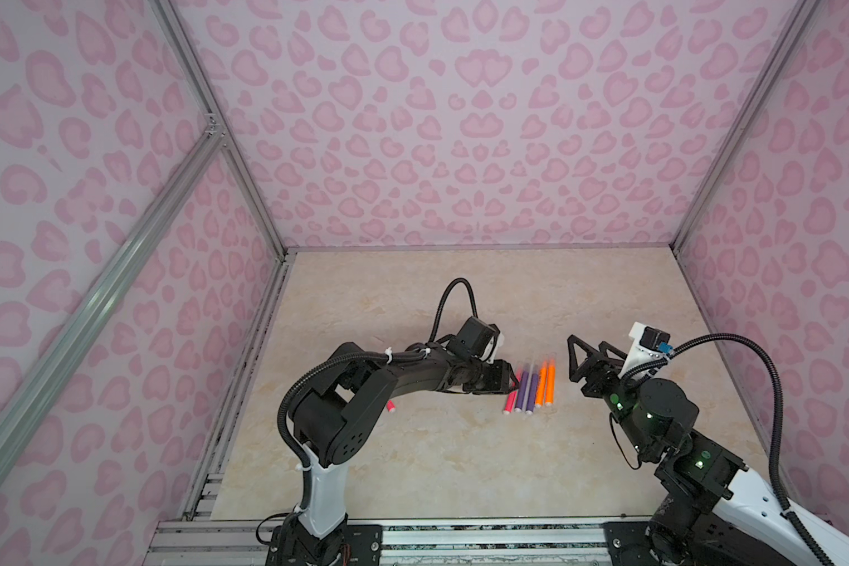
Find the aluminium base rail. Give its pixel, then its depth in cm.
(400, 548), 76.0 cm
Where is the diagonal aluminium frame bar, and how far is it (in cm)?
(204, 152), 87.1 cm
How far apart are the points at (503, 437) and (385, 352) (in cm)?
43.4
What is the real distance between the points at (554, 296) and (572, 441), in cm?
38.6
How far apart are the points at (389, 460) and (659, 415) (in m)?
0.55
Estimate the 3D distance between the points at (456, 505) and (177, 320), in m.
0.67
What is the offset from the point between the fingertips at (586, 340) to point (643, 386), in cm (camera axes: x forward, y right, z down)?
-18.3, 1.9, 3.6
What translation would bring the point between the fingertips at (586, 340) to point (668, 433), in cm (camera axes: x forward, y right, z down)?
-19.2, 4.8, 9.6
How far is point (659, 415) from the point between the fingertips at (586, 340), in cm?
22.2
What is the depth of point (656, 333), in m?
0.61
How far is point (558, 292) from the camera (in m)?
1.14
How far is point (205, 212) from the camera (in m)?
0.94
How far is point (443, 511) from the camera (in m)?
0.80
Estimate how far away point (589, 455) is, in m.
0.85
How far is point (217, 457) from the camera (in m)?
0.89
